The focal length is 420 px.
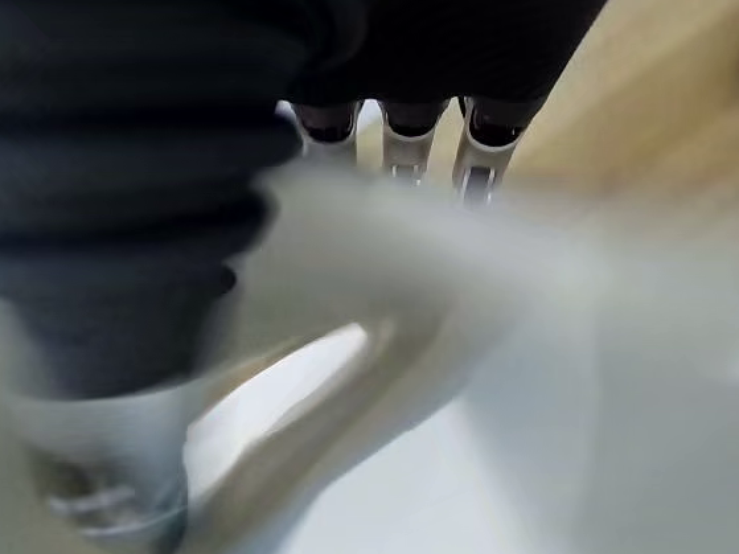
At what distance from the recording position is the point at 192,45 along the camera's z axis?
0.046m

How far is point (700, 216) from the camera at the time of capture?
0.161m

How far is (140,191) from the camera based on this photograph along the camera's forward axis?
0.169ft

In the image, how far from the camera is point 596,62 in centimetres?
19.0

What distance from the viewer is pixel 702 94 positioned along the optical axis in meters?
0.185

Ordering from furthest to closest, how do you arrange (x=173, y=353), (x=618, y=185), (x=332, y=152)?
(x=618, y=185) > (x=332, y=152) > (x=173, y=353)

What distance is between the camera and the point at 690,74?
7.37 inches

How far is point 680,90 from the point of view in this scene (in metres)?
0.185

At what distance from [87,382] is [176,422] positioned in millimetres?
17

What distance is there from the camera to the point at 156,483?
3.10 inches

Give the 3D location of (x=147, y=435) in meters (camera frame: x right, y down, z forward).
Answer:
(-0.039, 0.028, 0.072)

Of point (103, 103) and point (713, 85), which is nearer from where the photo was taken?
point (103, 103)

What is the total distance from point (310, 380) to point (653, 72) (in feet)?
0.648

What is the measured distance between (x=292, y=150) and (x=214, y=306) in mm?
27

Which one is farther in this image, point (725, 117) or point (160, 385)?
point (725, 117)

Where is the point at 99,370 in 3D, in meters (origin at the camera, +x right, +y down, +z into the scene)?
(-0.041, 0.014, 0.063)

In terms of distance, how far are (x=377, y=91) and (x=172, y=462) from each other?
79 mm

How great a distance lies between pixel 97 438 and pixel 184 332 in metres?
0.025

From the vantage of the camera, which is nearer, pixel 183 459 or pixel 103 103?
pixel 103 103

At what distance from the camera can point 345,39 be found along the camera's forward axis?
5.8 centimetres

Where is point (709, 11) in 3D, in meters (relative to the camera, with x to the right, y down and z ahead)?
(0.154, -0.120, 0.193)

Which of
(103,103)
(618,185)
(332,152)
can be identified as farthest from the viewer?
(618,185)

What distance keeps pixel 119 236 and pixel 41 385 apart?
0.093 ft
